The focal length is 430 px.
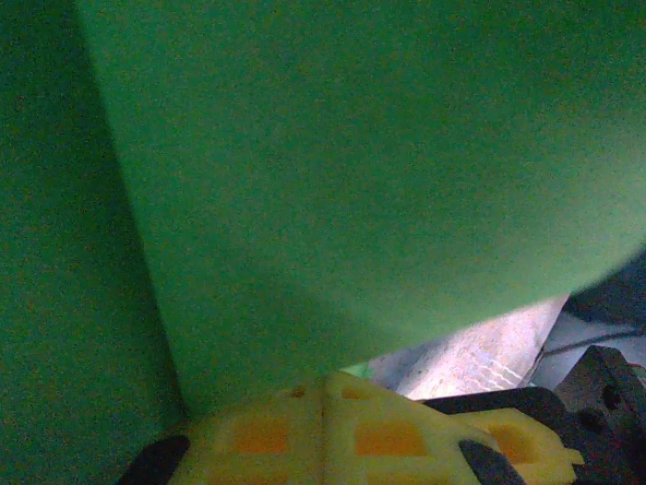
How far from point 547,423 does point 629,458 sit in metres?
0.021

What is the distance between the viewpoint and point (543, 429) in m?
0.110

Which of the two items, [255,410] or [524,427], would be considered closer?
[255,410]

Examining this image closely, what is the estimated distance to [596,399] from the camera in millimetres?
124

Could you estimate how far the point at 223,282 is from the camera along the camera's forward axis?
64mm

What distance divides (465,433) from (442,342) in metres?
0.109

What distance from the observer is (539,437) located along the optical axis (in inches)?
4.24

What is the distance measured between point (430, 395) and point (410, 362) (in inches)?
2.24

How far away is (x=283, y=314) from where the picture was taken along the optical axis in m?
0.074

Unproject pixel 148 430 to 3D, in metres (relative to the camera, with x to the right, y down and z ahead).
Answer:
(-0.026, 0.028, 0.064)

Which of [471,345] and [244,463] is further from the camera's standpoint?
[471,345]

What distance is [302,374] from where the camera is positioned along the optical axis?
85 millimetres

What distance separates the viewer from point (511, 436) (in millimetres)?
110

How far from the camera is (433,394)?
0.199 meters

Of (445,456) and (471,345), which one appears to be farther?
(471,345)

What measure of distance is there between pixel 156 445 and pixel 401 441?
0.127 feet

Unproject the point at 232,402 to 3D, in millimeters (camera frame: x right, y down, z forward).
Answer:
(-17, 29, 78)
